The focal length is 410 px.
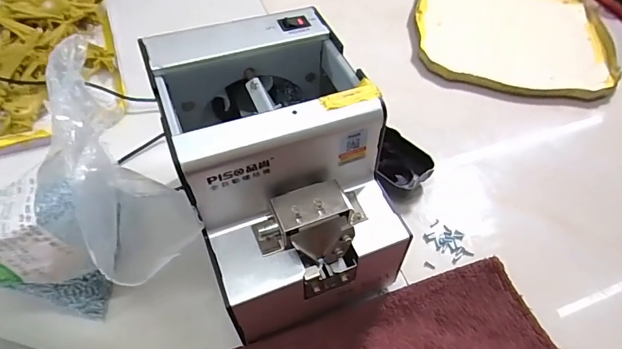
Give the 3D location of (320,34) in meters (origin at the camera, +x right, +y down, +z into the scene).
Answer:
(0.008, -0.098, 0.296)

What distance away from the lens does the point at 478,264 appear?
0.327 m

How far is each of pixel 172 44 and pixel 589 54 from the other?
1.665 feet

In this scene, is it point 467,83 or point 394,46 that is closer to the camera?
point 467,83

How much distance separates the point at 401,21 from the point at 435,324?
0.411 m

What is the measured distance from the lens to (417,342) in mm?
292

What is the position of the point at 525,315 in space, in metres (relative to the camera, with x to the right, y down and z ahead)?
(0.168, 0.110, 0.302)

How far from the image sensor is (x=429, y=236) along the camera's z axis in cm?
35.4

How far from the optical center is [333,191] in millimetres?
260

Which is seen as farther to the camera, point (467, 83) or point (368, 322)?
point (467, 83)

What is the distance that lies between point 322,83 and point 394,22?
290 mm

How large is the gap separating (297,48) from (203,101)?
0.248ft

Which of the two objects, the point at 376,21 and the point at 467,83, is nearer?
the point at 467,83

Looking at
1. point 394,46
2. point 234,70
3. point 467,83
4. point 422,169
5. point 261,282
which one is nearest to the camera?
point 261,282

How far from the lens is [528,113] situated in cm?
44.4

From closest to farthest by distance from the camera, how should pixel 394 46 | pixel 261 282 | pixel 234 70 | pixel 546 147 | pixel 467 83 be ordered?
pixel 261 282 < pixel 234 70 < pixel 546 147 < pixel 467 83 < pixel 394 46

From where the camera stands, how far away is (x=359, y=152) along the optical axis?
0.268 meters

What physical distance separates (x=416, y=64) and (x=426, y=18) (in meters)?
0.094

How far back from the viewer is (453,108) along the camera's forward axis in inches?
19.13

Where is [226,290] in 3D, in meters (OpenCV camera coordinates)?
(-0.049, 0.069, 0.245)

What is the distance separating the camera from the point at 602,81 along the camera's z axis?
0.470m

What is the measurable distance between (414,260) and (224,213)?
16.7cm

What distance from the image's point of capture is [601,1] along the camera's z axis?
572 mm
